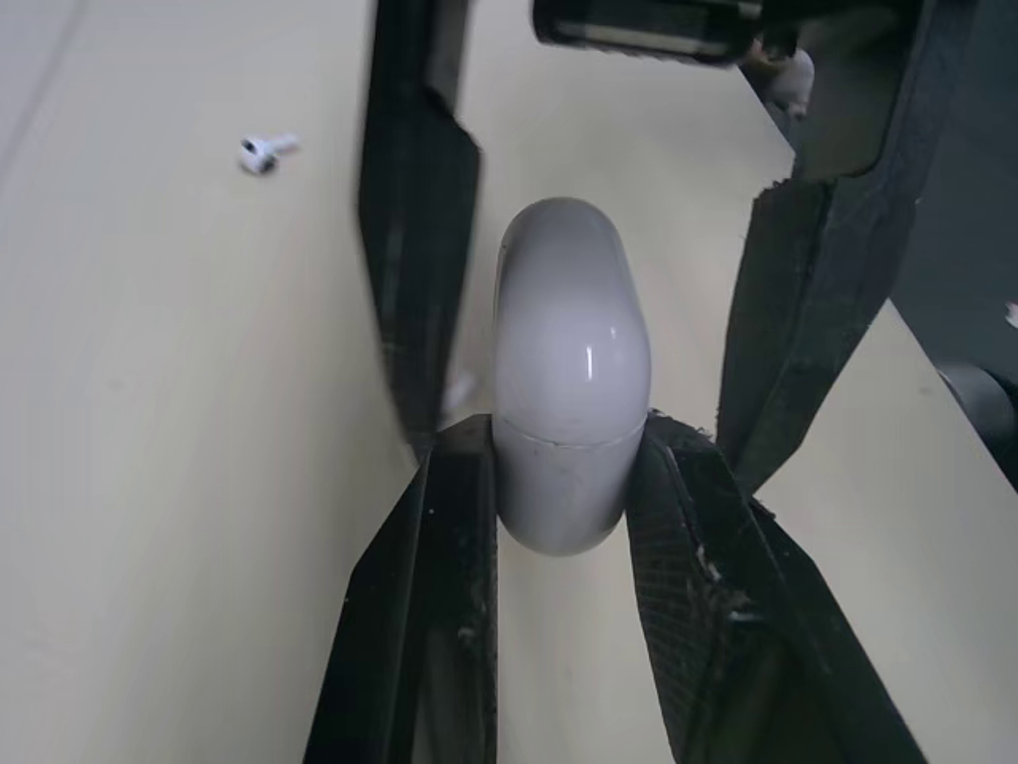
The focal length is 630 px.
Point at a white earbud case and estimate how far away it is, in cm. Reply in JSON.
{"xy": [568, 365], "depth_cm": 7.5}
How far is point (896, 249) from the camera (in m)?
0.081
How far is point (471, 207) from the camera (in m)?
0.096
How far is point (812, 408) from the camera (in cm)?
8.8
